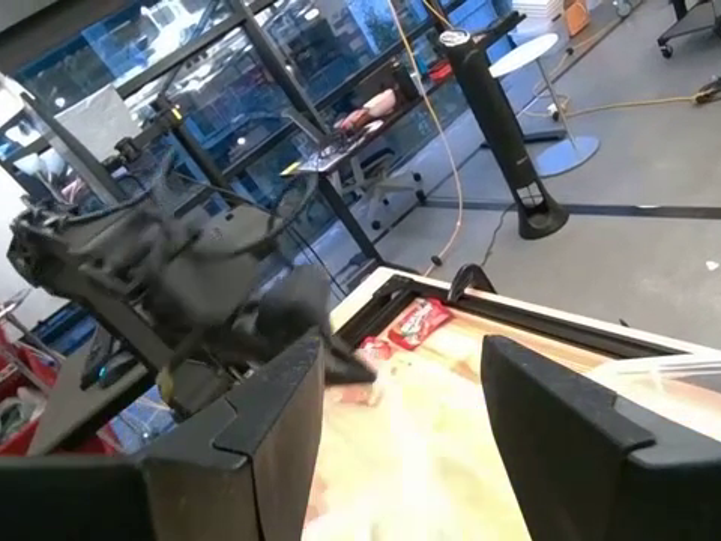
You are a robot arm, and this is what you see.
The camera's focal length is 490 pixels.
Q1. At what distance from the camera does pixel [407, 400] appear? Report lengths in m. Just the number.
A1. 0.64

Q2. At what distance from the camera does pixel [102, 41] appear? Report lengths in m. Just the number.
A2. 3.22

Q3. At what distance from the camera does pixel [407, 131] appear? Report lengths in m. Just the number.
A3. 3.86

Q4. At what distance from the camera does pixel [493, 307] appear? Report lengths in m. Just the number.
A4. 0.68

